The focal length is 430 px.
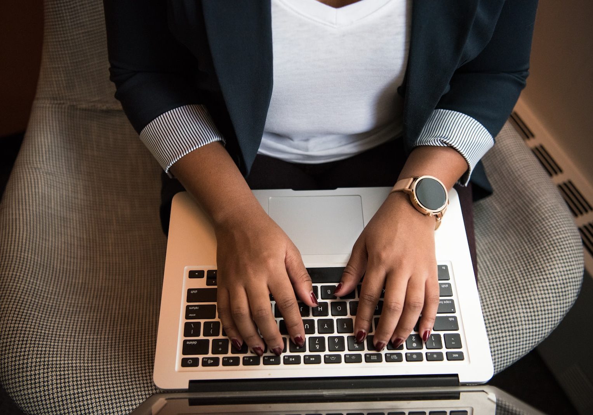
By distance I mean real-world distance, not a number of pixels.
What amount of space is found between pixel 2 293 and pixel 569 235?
97 cm

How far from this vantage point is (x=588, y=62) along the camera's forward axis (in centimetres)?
98

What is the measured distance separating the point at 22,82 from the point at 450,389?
1559mm

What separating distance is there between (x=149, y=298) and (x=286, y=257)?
33cm

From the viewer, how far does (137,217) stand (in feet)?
2.89

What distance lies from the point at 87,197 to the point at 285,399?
0.62 m

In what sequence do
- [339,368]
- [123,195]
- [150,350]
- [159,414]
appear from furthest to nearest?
[123,195], [150,350], [339,368], [159,414]

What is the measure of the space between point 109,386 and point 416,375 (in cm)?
45

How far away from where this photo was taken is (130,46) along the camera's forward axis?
627 millimetres

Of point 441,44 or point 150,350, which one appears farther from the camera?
point 150,350

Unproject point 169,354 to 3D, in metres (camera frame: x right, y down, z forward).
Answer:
(-0.17, 0.20, 0.58)

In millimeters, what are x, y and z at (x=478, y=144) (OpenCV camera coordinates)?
(287, -99, 684)

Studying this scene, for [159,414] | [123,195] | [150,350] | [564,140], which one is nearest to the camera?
[159,414]

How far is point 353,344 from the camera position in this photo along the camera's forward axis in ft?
1.91

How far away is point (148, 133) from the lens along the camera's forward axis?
67 cm

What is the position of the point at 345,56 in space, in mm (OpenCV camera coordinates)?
(68, -208, 598)

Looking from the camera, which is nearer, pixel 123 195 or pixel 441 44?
pixel 441 44

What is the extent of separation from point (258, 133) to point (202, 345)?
31 centimetres

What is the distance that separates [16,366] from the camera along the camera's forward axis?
64cm

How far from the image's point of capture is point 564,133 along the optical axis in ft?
3.66

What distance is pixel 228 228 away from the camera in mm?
619

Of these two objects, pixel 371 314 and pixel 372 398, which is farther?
pixel 371 314

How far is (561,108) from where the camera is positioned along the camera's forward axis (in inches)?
43.6
